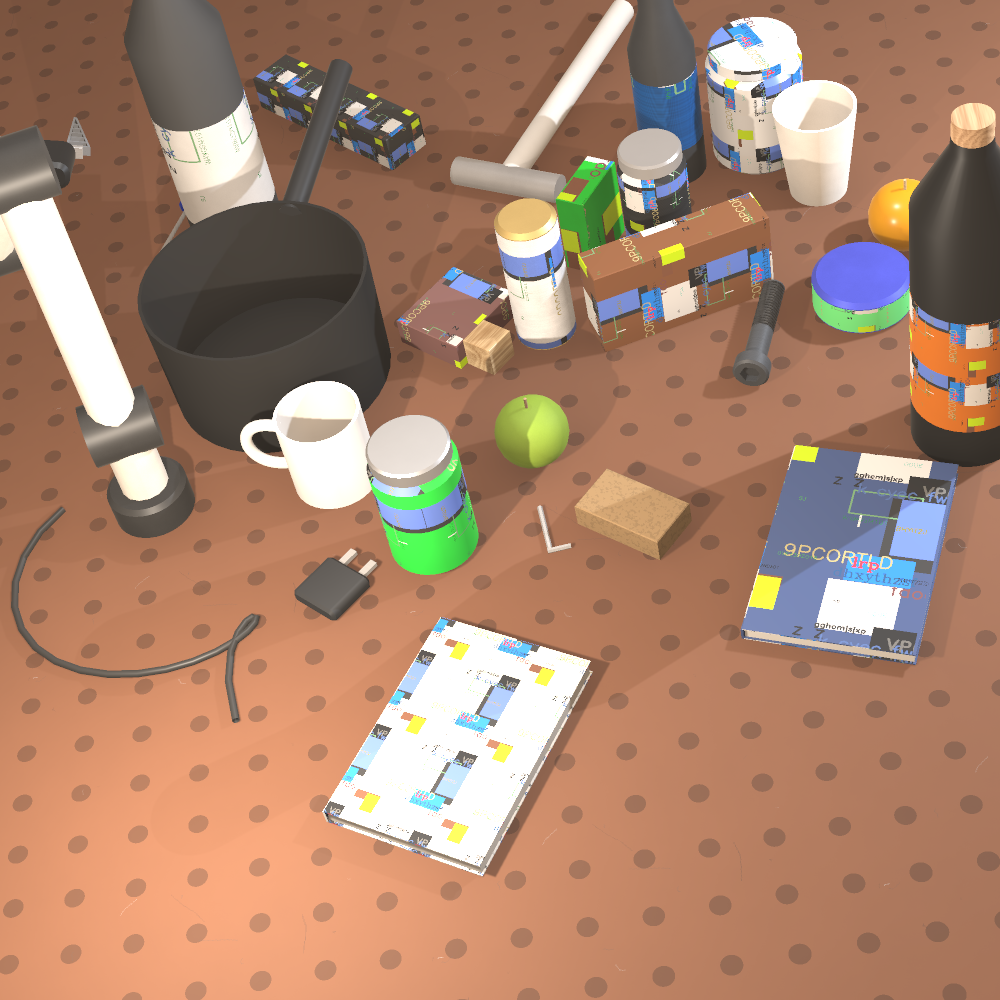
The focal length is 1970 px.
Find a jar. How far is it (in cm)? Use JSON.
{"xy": [749, 90], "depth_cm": 175.4}
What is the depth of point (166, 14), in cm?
168.6
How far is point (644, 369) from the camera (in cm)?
168.6
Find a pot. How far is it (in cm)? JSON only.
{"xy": [267, 301], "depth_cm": 181.4}
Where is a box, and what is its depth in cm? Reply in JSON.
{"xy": [453, 315], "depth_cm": 172.9}
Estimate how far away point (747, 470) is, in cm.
159.0
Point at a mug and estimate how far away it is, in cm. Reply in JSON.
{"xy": [323, 462], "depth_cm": 159.4}
